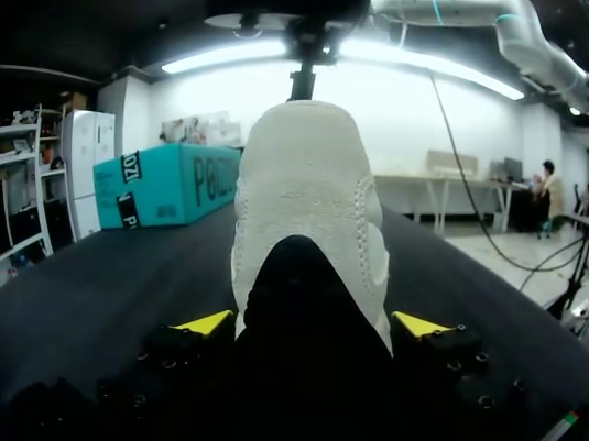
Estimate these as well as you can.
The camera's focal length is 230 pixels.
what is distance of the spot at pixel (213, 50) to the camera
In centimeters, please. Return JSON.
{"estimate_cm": 225.8}
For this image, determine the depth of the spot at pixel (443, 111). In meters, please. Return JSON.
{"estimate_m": 2.679}
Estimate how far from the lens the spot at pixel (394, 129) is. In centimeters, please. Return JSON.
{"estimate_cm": 283.4}
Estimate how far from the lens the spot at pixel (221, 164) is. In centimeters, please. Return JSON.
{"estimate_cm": 58.9}
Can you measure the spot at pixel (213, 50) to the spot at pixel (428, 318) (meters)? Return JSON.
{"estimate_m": 3.314}
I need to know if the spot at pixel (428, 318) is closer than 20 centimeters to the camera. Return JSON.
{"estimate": true}
